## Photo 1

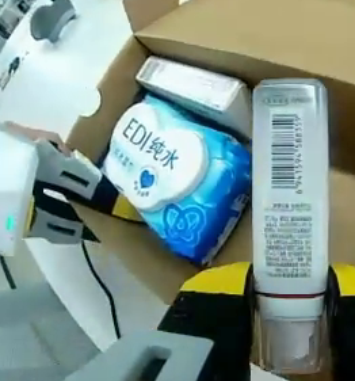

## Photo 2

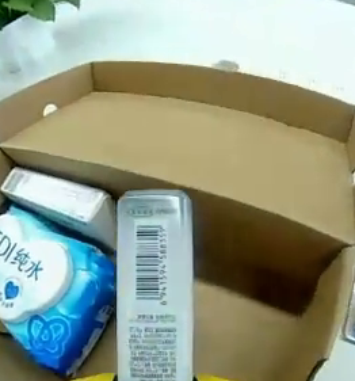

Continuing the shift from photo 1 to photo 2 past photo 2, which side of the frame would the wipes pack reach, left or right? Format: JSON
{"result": "left"}

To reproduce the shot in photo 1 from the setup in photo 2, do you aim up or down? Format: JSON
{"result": "down"}

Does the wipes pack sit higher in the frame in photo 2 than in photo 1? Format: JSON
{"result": "no"}

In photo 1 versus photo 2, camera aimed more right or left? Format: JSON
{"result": "left"}

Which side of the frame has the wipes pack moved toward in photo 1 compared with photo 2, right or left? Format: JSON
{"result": "right"}

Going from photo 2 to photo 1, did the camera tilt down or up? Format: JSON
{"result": "down"}

